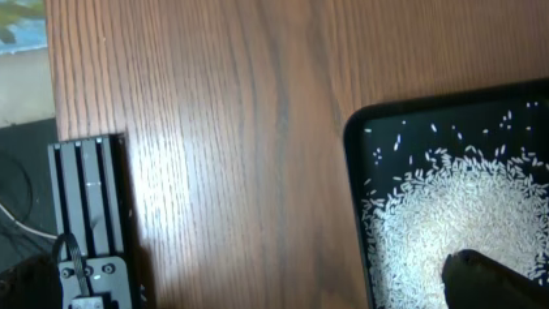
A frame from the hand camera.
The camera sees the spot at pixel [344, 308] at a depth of thirty-seven centimetres.
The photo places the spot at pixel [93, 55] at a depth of thirty-eight centimetres.
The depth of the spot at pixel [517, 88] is thirty-four centimetres.
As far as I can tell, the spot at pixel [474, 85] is thirty-six centimetres from the camera.
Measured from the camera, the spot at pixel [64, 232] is thirty-seven centimetres away.
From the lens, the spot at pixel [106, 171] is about thirty-seven centimetres away.
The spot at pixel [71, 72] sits thirty-eight centimetres from the camera.
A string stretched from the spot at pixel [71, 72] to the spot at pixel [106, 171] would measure ten centimetres.
